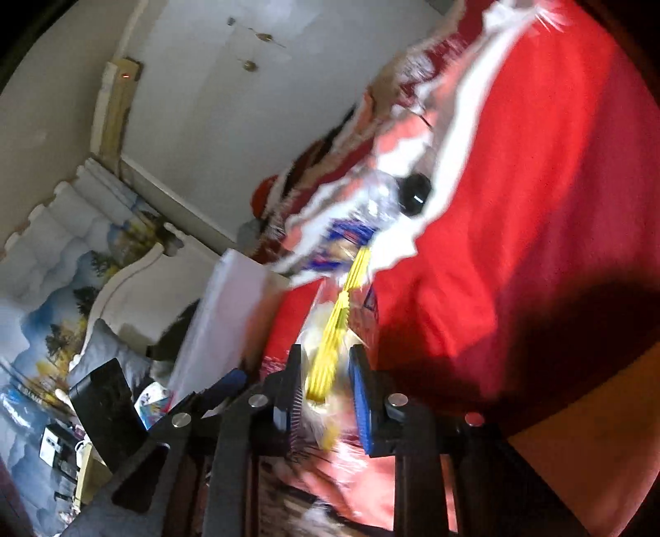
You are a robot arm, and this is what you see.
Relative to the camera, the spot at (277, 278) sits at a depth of 36 cm.
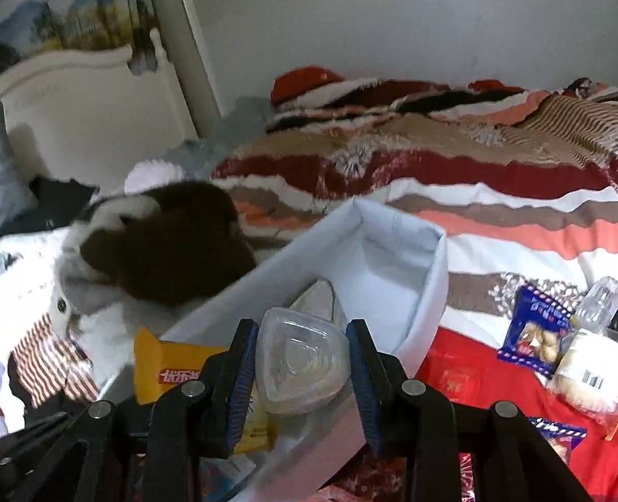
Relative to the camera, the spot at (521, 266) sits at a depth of 30 cm.
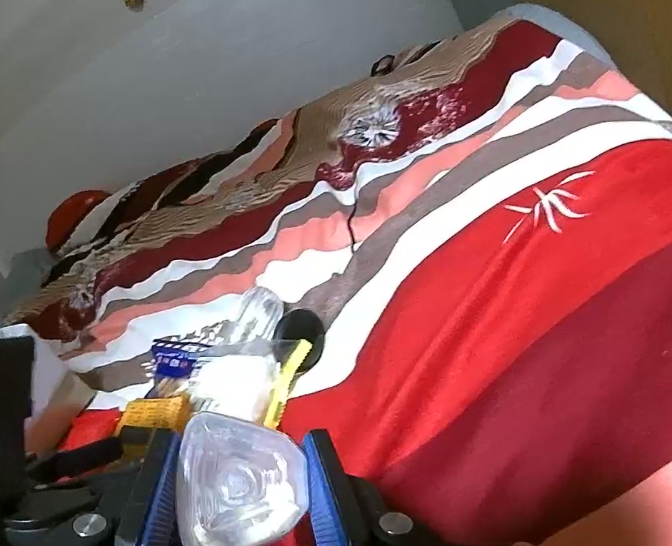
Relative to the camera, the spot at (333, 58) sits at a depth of 114 cm.
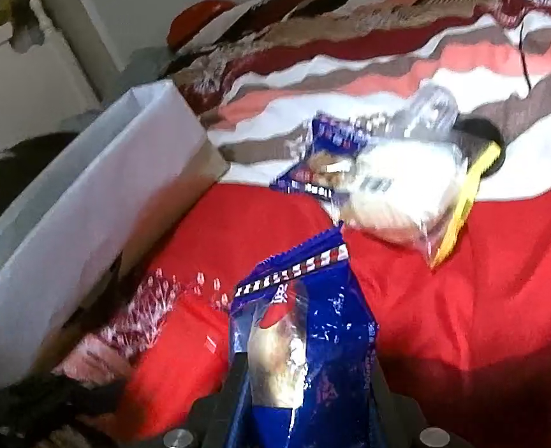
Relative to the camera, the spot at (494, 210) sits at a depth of 20 cm.
